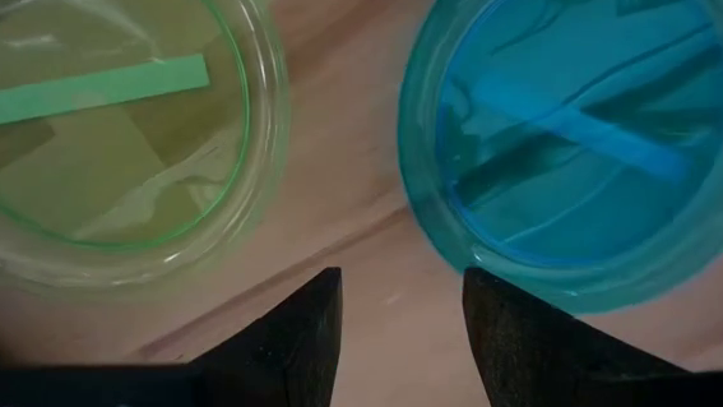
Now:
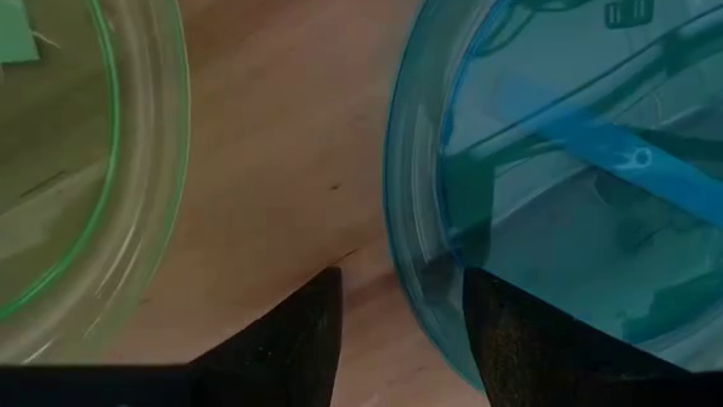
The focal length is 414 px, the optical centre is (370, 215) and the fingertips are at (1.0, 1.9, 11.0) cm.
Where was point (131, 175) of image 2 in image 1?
[255, 148]
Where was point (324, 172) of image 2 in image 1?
[365, 142]
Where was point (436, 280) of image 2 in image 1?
[437, 212]
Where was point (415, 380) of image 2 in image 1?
[425, 280]
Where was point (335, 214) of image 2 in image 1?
[371, 169]
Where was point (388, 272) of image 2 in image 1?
[406, 206]
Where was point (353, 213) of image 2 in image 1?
[382, 166]
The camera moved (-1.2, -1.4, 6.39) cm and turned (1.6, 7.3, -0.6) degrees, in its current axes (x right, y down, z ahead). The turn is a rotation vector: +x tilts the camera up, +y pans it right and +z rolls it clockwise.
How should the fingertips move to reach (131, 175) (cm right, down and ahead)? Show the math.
Match in image 1: (255, 148)
Lens distortion: small
Corrected for the turn = (255, 148) rotated by (-1.6, -7.3, 0.6) degrees = (197, 156)
Shift in x = 197 - 131 = 66 px
Pixels from centre = 197 - 370 = -173 px
Depth = (focal length × move right - pixels from centre × move ahead) / shift = (414 × (-1.2) - (-173) × 6.39) / 66 = (-496.8 - (-1105.47)) / 66 = 608.67 / 66 = 9.2 cm
Right of the camera = (x - centre x) × depth / focal length = (131 - 370) × 9.2 / 414 = -5.3 cm
Down from the camera = (y - centre y) × depth / focal length = (175 - 215) × 9.2 / 414 = -0.9 cm
From the fingertips = (right, down, depth) - fingertips = (-5.3, -0.9, 9.2) - (1.0, 1.9, 11.0) = (-6.3, -2.8, -1.8) cm
Between the fingers? no
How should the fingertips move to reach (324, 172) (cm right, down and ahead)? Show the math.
Match in image 1: (365, 142)
Lens distortion: small
Corrected for the turn = (365, 142) rotated by (-1.6, -7.3, 0.6) degrees = (313, 153)
Shift in y = 153 - 172 = -19 px
Pixels from centre = 153 - 215 = -62 px
Depth = (focal length × move down - pixels from centre × move ahead) / shift = (414 × (-1.4) - (-62) × 6.39) / (-19) = (-579.6 - (-396.18)) / (-19) = -183.42 / (-19) = 9.7 cm
Right of the camera = (x - centre x) × depth / focal length = (324 - 370) × 9.7 / 414 = -1.1 cm
Down from the camera = (y - centre y) × depth / focal length = (172 - 215) × 9.7 / 414 = -1.0 cm
From the fingertips = (right, down, depth) - fingertips = (-1.1, -1.0, 9.7) - (1.0, 1.9, 11.0) = (-2.1, -2.9, -1.3) cm
Between the fingers? no
